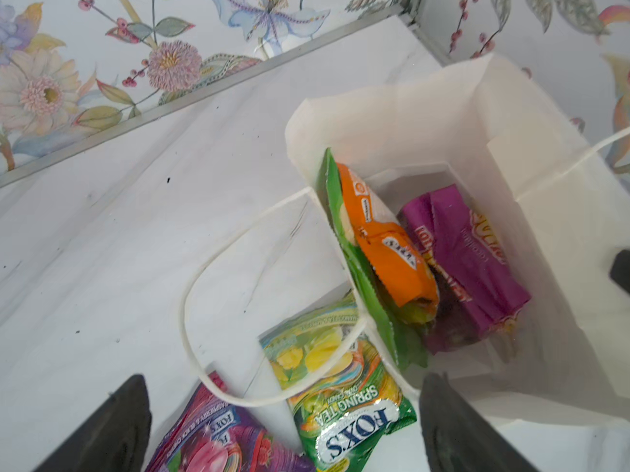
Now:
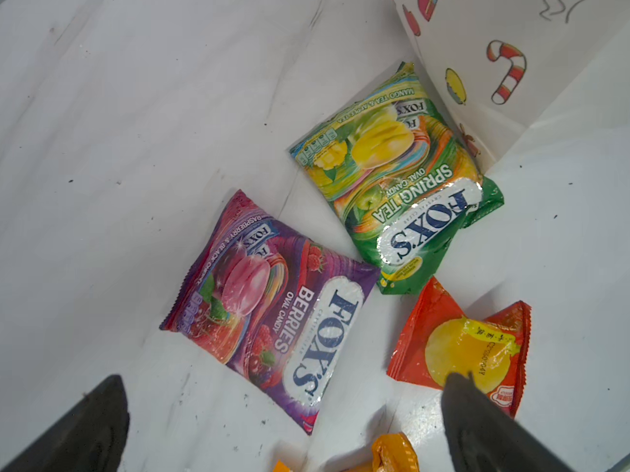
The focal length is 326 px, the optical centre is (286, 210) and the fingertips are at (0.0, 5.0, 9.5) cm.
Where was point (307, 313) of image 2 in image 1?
out of view
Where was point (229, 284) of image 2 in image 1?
[192, 464]
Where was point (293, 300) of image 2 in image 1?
out of view
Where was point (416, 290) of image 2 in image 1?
out of view
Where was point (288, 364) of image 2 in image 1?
out of view
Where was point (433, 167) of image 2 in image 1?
[364, 386]
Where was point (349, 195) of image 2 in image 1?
[299, 396]
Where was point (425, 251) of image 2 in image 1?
[352, 454]
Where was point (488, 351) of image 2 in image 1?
out of view
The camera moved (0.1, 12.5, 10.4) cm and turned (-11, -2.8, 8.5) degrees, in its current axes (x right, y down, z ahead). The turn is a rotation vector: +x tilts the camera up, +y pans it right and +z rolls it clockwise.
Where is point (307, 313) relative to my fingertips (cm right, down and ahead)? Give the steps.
Same point in image 1: out of view, so can't triangulate
Depth by eye ≈ 24.9 cm
Right of the camera ≈ 1.7 cm
Down from the camera ≈ 7.4 cm
Offset = (right, down, depth) - fingertips = (1.7, 7.4, 24.9) - (0.0, 5.0, 9.5) = (1.7, 2.4, 15.4) cm
Between the fingers? no
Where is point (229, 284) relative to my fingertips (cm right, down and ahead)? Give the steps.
Same point in image 1: (192, 464)
Lens distortion: small, but non-square pixels can throw off triangulation
Depth by eye ≈ 26.7 cm
Right of the camera ≈ -4.6 cm
Down from the camera ≈ 5.7 cm
Offset = (right, down, depth) - fingertips = (-4.6, 5.7, 26.7) - (0.0, 5.0, 9.5) = (-4.6, 0.7, 17.2) cm
Between the fingers? no
